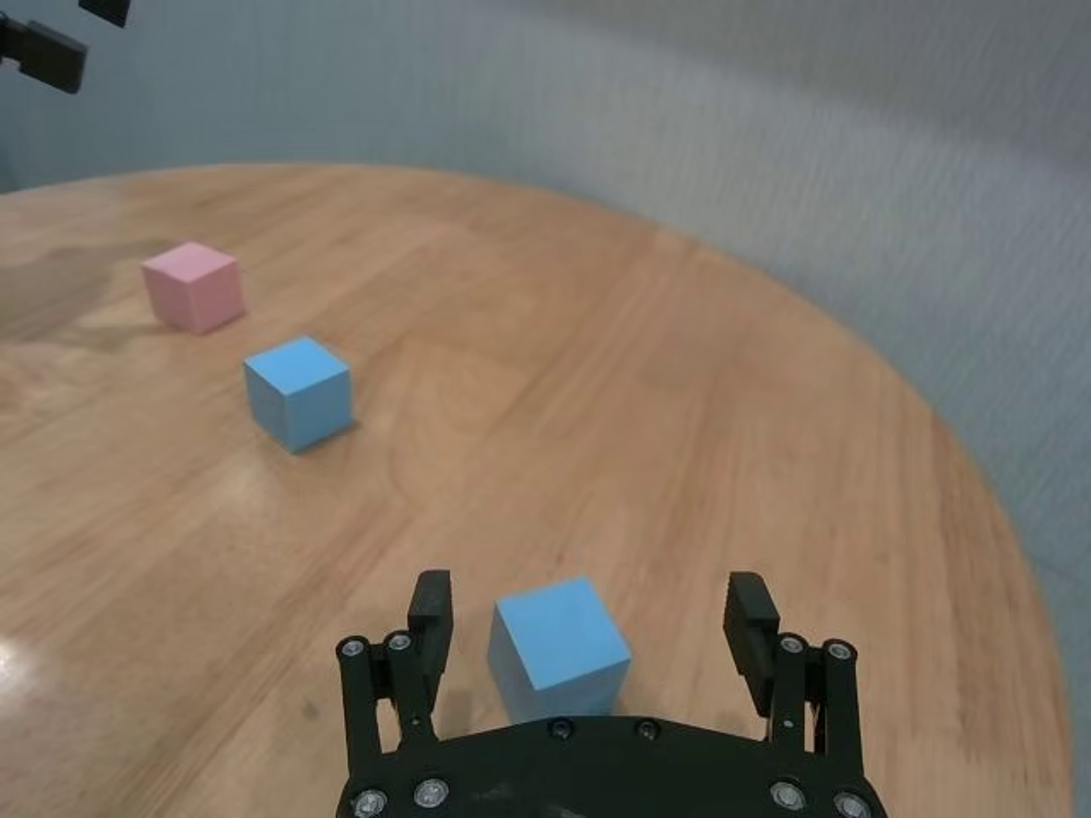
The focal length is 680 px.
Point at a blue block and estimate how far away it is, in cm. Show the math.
Position in the image: (297, 384)
Edge pixels: (283, 344), (319, 440)
Size in the image = √((319 − 283)² + (440 − 344)²) = 103 px
Physical size ≈ 4.2 cm
Distance from the camera = focal length × physical size / size in the image = 680 × 4.2 / 103 = 27.7 cm
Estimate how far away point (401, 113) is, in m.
0.64
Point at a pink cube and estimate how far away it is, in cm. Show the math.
Position in the image: (195, 290)
Edge pixels: (150, 300), (239, 275)
Size in the image = √((239 − 150)² + (300 − 275)²) = 92 px
Physical size ≈ 4.3 cm
Distance from the camera = focal length × physical size / size in the image = 680 × 4.3 / 92 = 31.8 cm
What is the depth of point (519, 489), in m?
0.27
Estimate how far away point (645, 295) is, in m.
0.42
